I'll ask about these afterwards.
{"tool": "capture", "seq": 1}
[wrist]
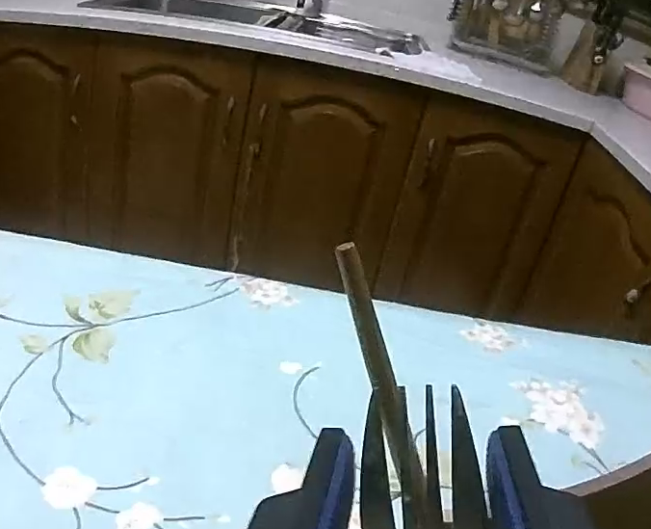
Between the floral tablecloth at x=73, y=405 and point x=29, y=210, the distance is 1.16 m.
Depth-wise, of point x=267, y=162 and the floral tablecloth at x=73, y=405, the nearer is the floral tablecloth at x=73, y=405.
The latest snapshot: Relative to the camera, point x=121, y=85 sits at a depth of 1.17 m.
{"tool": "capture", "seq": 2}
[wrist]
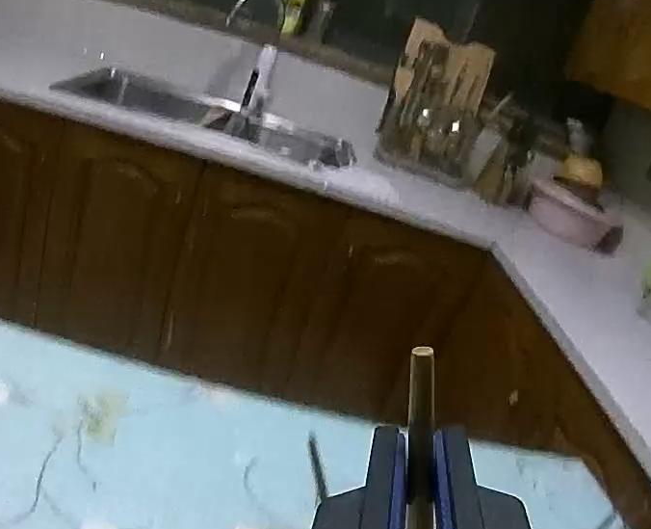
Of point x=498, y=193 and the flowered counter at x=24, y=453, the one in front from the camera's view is the flowered counter at x=24, y=453.
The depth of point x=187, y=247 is 1.40 m.
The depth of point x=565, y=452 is 0.93 m.
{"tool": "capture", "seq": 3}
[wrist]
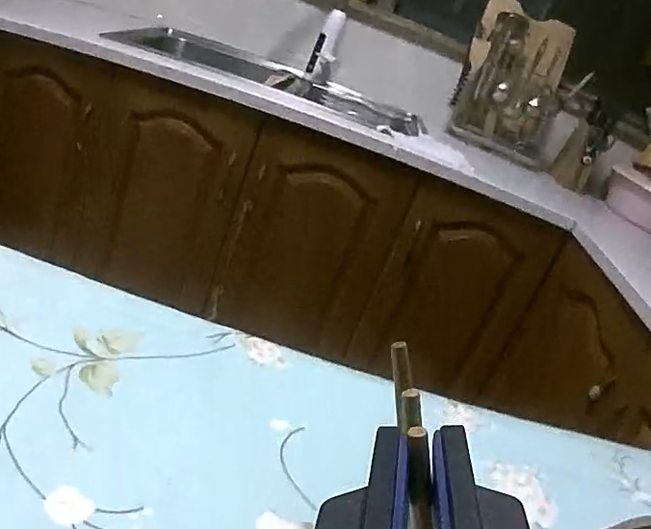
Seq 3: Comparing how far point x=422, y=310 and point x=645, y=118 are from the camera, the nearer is point x=422, y=310.
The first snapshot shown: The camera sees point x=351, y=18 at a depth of 1.58 m.
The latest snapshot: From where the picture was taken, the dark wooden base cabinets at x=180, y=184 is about 1.27 m away.
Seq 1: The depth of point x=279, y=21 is 1.40 m.
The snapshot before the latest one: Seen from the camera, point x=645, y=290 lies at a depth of 1.26 m.
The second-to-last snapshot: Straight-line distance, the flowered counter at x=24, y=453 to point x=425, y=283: 1.17 m.
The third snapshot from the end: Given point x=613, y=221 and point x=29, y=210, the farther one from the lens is point x=29, y=210.
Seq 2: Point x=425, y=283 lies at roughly 1.49 m from the camera.
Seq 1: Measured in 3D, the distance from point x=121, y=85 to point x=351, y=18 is 0.72 m.
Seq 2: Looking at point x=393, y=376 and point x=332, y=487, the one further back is point x=393, y=376.
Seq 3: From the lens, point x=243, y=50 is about 1.67 m away.
